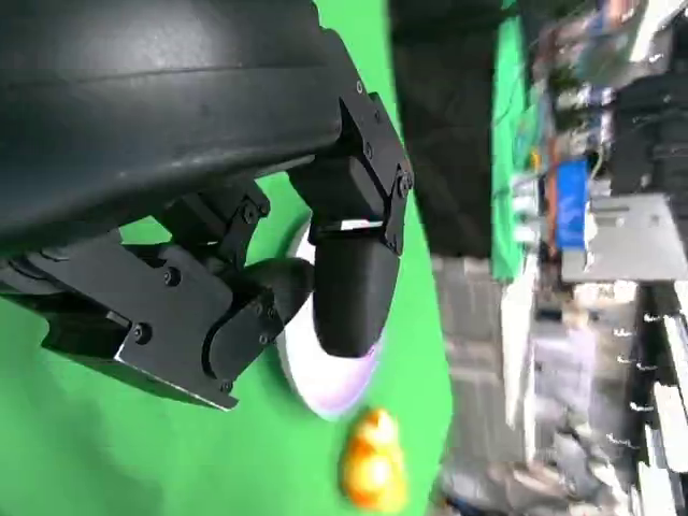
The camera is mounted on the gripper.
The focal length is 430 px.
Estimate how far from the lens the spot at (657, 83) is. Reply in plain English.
Maybe 204.9 centimetres.
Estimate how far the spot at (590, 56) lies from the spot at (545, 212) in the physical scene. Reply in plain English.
About 77.9 centimetres.
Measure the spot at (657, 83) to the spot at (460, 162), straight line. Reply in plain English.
The distance is about 172.1 centimetres.
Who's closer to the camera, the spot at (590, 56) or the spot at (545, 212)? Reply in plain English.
It looks like the spot at (545, 212) is nearer.
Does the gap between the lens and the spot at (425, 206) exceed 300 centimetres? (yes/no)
no
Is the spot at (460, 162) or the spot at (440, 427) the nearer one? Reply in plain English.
Closer: the spot at (440, 427)
